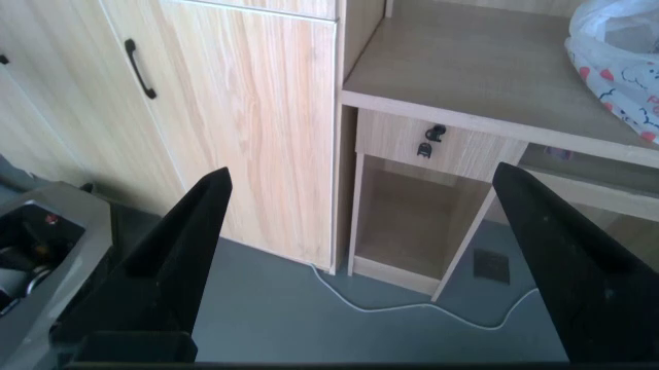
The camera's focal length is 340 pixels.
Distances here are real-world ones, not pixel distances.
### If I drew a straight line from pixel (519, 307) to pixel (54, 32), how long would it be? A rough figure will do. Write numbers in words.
Fifty-five inches.

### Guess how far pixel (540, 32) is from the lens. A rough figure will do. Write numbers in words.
Twenty-nine inches.

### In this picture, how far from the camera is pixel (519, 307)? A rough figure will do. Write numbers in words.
Forty-two inches.

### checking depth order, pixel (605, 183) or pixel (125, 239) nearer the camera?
Pixel (605, 183).

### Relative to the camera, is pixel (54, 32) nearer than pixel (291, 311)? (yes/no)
Yes.

